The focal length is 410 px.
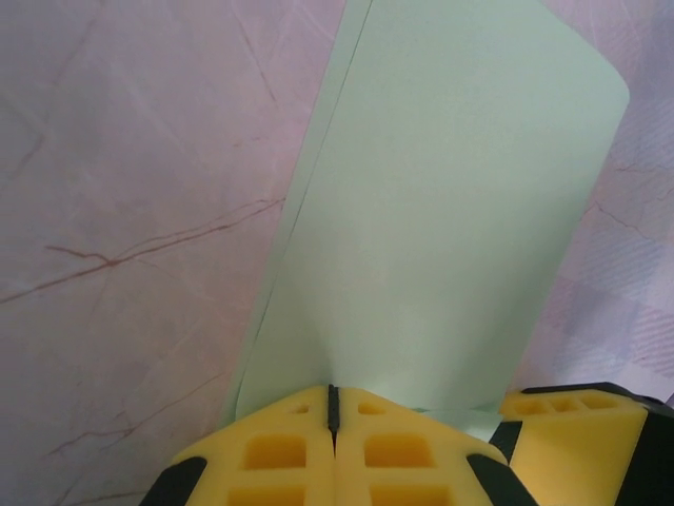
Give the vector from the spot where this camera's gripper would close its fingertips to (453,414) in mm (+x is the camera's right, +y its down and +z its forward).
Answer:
(39, 17, 42)

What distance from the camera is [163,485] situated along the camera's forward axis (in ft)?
0.18

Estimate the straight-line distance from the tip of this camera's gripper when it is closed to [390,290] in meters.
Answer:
0.03

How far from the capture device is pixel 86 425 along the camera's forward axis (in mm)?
62

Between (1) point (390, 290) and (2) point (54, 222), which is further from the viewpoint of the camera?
(1) point (390, 290)

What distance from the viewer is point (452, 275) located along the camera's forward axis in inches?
4.36

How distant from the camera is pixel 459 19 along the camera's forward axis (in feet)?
0.28

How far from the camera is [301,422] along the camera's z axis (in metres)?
0.07

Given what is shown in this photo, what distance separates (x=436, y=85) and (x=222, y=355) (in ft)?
0.23

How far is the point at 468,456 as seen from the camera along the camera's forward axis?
0.06 m

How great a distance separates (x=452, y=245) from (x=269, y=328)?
0.177ft

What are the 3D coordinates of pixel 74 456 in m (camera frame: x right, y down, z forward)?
(-0.039, 0.031, 0.063)

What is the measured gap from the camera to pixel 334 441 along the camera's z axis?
0.07 meters

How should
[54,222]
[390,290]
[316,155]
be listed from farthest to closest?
1. [390,290]
2. [316,155]
3. [54,222]

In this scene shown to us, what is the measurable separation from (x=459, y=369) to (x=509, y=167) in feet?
0.20

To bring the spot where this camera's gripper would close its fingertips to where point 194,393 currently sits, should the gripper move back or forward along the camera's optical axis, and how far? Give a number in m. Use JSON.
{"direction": "back", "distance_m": 0.020}

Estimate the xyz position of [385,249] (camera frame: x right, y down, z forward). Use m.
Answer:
(0.012, -0.001, 0.092)

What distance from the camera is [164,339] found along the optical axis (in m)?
0.07

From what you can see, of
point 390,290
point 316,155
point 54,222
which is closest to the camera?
point 54,222

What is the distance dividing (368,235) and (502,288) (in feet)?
0.22

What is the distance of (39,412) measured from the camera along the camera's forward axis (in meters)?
0.06

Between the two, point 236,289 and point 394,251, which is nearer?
point 236,289

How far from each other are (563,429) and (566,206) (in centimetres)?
7.5

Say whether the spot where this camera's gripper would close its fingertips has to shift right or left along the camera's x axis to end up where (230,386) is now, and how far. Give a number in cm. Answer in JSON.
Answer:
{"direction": "left", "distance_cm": 2.0}

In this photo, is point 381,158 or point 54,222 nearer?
point 54,222

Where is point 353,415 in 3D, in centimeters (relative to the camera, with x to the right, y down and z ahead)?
(0.4, 2.9, 7.5)

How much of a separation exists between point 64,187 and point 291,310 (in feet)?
0.14
